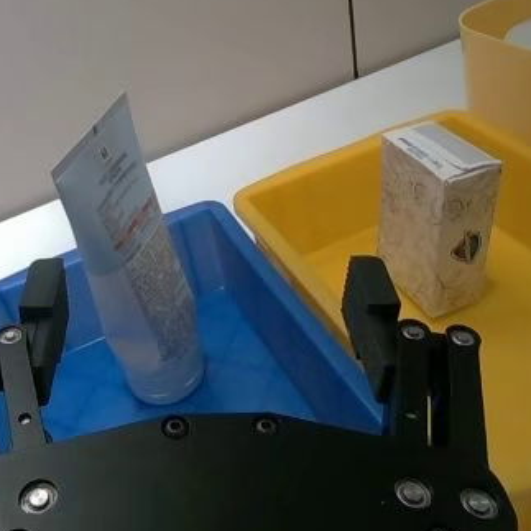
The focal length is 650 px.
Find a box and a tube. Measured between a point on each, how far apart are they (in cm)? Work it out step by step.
Box: pixel (439, 217), depth: about 35.0 cm
Tube: pixel (130, 253), depth: about 30.9 cm
Offset in the image plane: about 16.5 cm
Depth offset = 35.0 - 30.9 = 4.1 cm
Distance = sqrt(offset in the image plane^2 + depth offset^2) = sqrt(16.5^2 + 4.1^2) = 17.0 cm
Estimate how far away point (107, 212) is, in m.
0.28
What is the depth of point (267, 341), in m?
0.39
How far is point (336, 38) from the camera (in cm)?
65.2
